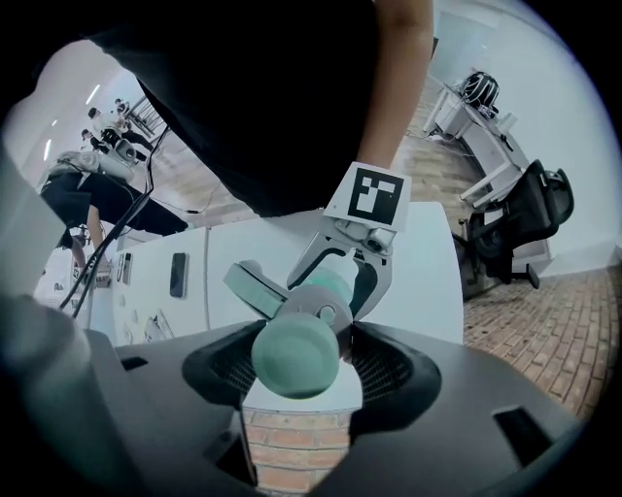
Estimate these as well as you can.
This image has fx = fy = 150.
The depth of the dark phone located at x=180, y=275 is 15.7 in.
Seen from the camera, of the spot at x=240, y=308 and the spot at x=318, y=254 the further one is the spot at x=240, y=308.
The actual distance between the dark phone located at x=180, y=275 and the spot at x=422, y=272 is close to 29.9 in.
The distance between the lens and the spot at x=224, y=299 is 15.2 in.
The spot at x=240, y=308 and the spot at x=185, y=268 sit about 9.5 in from each other.
